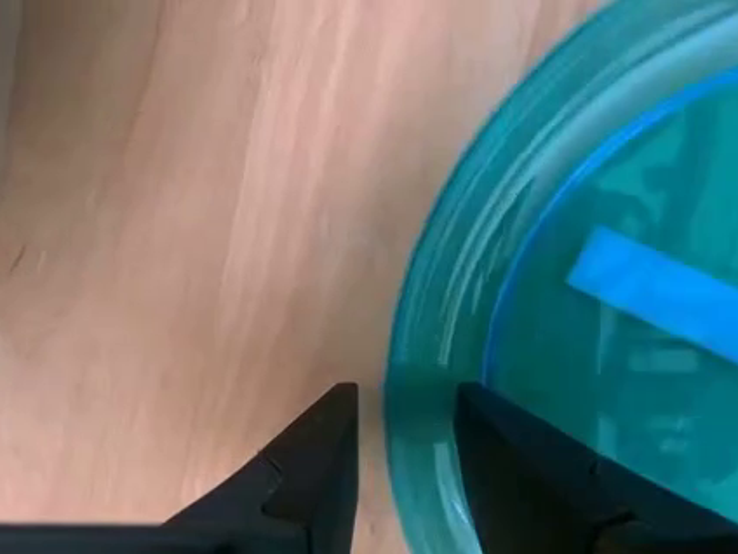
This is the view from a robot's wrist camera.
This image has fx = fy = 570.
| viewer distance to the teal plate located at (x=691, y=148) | 100 mm |
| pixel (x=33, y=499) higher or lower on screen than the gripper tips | Lower |
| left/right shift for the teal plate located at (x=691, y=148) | Right 50 mm |
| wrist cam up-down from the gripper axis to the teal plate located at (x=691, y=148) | Up 50 mm |
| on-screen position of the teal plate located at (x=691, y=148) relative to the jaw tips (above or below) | Above |
